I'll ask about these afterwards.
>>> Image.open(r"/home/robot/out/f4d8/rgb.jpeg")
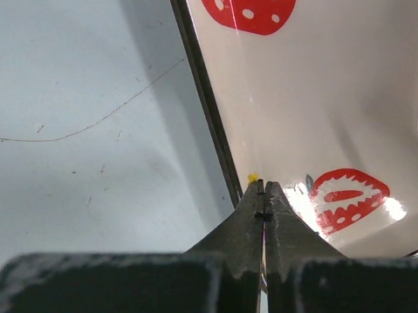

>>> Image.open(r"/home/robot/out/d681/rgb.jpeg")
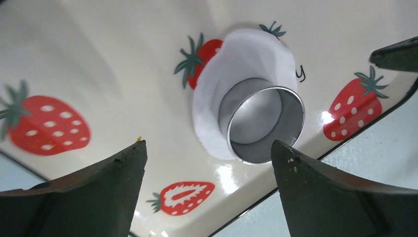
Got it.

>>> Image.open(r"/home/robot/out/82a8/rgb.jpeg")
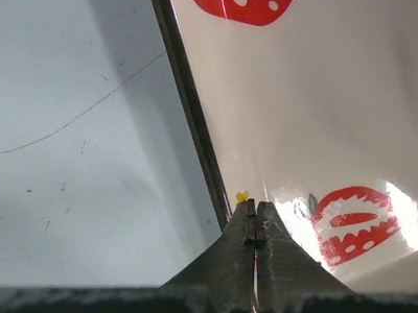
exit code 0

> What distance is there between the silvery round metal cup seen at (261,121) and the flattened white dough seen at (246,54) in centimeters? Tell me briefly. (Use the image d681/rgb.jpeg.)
Around 6.6 cm, point to point.
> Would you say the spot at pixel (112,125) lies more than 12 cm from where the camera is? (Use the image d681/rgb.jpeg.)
Yes
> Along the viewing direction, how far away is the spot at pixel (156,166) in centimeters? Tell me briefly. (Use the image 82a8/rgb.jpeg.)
Estimated at 17.4 cm.
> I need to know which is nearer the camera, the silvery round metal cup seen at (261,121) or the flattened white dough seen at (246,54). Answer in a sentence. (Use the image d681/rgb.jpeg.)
The flattened white dough is closer to the camera.
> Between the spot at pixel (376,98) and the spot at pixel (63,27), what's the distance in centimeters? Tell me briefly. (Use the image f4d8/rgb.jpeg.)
About 14.2 cm apart.
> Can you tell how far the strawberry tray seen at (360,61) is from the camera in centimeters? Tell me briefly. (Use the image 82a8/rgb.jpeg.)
Around 17.0 cm.
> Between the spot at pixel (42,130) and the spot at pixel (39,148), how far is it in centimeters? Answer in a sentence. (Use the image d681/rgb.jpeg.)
The distance is about 1.7 cm.
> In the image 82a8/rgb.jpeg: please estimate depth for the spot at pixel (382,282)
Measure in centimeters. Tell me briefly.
23.6 cm.
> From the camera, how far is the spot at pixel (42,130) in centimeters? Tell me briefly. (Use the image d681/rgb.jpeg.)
15.9 cm, roughly.
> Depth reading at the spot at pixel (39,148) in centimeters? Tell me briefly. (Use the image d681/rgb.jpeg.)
About 16.5 cm.
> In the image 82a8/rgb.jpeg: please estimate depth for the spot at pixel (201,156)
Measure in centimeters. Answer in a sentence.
That's 17.4 cm.
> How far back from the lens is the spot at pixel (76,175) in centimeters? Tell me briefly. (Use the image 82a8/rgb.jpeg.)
Close to 16.7 cm.
